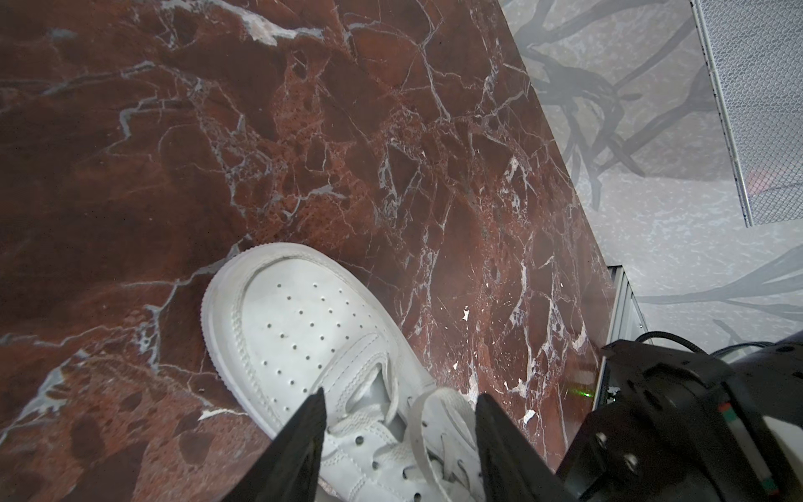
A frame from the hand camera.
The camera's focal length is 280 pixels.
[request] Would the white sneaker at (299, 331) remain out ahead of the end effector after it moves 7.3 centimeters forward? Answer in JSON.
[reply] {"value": false}
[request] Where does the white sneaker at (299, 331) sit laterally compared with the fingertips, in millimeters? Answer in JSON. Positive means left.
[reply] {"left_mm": 48}
